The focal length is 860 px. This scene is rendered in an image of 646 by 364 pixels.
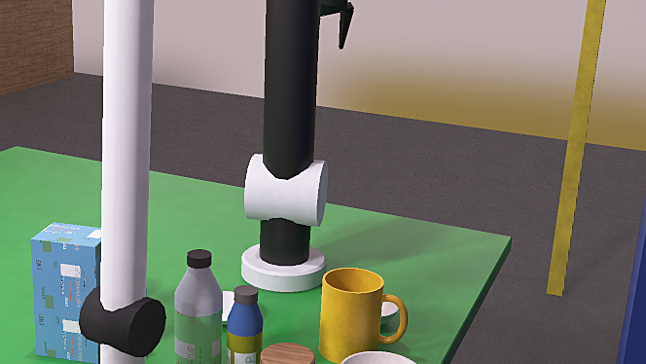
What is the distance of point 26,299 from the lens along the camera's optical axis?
50.67 inches

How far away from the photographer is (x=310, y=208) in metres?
1.32

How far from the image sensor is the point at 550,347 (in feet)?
9.11

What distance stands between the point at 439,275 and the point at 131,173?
0.69m

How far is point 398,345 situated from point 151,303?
399 millimetres

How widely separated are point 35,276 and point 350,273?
423 millimetres

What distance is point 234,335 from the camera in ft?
3.48

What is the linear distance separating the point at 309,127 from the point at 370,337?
341mm

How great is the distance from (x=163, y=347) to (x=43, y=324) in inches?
6.45

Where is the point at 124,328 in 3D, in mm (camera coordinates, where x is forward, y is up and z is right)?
(952, -163, -221)

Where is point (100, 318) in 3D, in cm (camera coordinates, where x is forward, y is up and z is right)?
(96.7, -15.5, -25.1)

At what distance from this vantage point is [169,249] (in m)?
1.50

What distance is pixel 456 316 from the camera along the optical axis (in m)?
1.32

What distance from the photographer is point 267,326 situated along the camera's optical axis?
1250 millimetres

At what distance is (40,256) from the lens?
1088mm

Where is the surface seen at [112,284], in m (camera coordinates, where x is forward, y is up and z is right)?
(0.957, -0.115, -0.236)

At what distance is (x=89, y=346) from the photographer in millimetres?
1115
